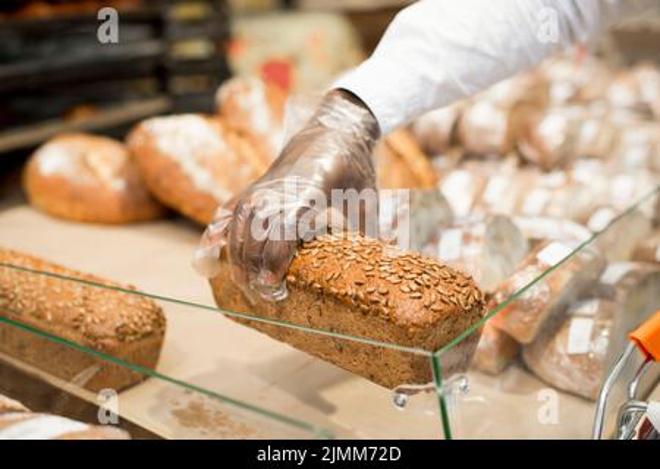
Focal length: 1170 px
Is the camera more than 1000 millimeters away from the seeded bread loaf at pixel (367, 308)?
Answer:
No.
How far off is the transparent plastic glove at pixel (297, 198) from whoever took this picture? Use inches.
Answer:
33.3 inches.
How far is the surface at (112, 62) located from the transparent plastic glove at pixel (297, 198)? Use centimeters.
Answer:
Somewhere around 98.3 centimeters.
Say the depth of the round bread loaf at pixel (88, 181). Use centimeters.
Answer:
It's roughly 134.4 centimeters from the lens.
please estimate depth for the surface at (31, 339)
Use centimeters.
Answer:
Somewhere near 77.6 centimeters.
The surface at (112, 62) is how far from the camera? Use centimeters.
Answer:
The depth is 175.1 centimeters.
